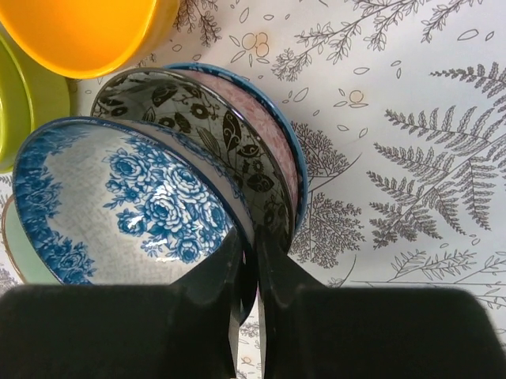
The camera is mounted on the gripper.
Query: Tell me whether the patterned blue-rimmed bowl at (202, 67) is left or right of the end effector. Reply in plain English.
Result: Easy: left.
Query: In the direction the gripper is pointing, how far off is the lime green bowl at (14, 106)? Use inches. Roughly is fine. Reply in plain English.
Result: I'd say 3 inches.
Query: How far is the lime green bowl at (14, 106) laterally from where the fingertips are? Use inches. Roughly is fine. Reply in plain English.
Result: 6 inches left to line up with the lime green bowl at (14, 106).
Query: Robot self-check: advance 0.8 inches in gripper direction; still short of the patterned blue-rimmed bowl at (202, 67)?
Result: Yes.
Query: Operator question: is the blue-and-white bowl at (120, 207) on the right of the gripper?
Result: No.
